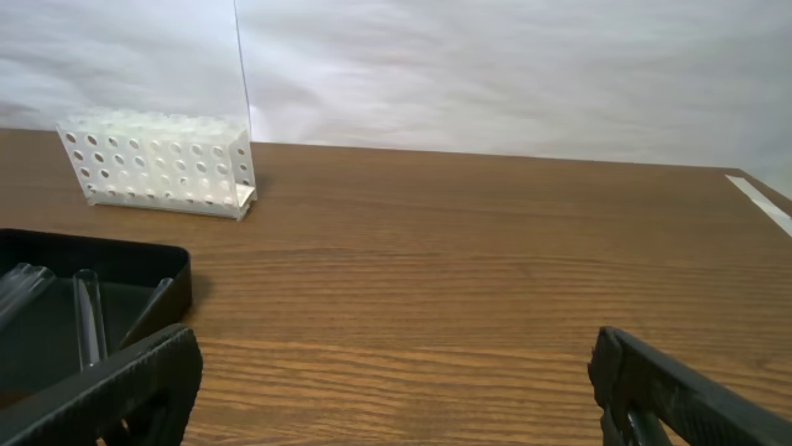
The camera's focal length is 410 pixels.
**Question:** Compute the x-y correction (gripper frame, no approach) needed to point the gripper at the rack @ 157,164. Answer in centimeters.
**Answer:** left by 26.1 cm; down by 7.3 cm

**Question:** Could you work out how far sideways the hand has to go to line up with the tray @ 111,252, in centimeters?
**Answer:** left by 23.7 cm

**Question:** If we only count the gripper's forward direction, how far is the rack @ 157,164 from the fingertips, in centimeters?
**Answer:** 33.6 cm

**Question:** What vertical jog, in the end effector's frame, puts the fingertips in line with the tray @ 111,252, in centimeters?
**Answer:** down by 10.2 cm

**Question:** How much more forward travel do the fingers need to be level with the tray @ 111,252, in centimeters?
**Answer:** 20.5 cm

